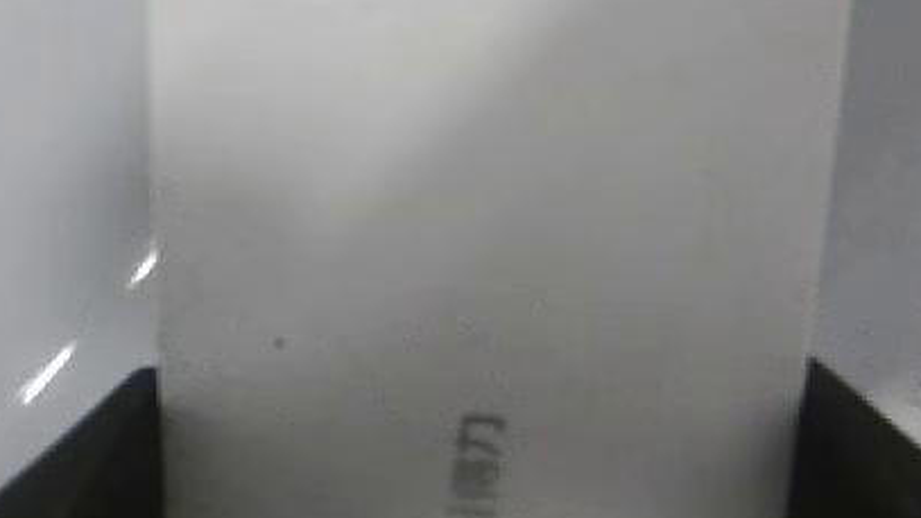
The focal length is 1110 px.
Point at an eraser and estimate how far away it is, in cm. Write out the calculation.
Position in the image: (489, 154)
Endpoints: (161, 283), (813, 292)
Span in pixels = sqrt((813 - 161)**2 + (292 - 283)**2) = 652 px
True span ~ 6.3 cm
Distance from the camera = focal length * true span / span in pixels = 1110 * 6.3 / 652 = 10.7 cm
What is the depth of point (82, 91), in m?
0.140
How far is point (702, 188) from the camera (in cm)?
10.6
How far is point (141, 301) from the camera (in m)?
0.149
